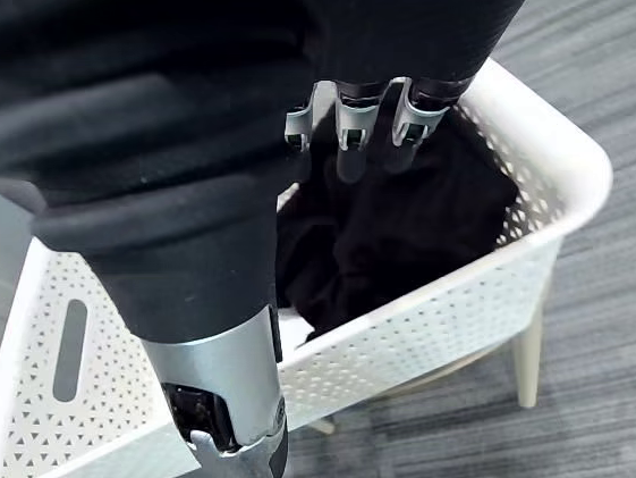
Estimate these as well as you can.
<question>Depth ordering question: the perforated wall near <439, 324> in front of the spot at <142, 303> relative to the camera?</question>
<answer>No</answer>
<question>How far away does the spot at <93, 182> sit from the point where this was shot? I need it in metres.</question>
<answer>0.05 m</answer>
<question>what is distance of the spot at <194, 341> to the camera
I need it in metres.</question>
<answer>0.07 m</answer>
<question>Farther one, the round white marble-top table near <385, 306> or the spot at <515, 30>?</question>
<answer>Round white marble-top table not visible</answer>
